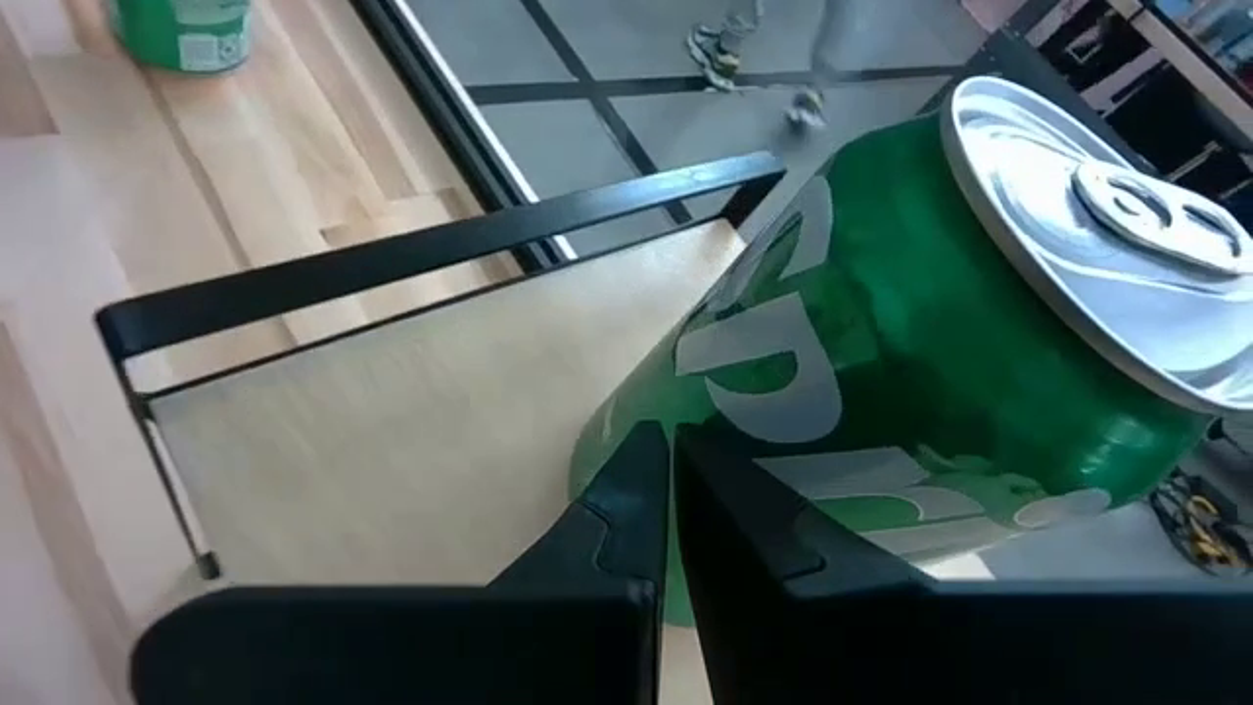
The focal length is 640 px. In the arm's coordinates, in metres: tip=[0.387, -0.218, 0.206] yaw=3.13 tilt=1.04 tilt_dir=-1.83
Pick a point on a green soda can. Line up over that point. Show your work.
Green soda can: pixel (960, 349)
Spot straight below the gripper: (453, 662)
Offset right in the picture ~ 0.016 m
Offset up in the picture ~ -0.003 m
Picture right, in the arm's axes = (cos(yaw), sin(yaw)) = (cos(3.13), sin(3.13)) = (-1.000, 0.012)
Picture up, in the arm's axes = (-sin(yaw), cos(yaw)) = (-0.012, -1.000)
Move = offset right * picture right + offset up * picture up = 0.016 * (-1.000, 0.012) + (-0.003) * (-0.012, -1.000) = (-0.016, 0.003) m
New position = tip + move = (0.387, -0.218) + (-0.016, 0.003) = (0.371, -0.215) m
Distance to move = sqrt((-0.016)**2 + 0.003**2) = 0.016 m
Lined up before the move (within 0.02 m)? 0.016 < 0.02, so yes
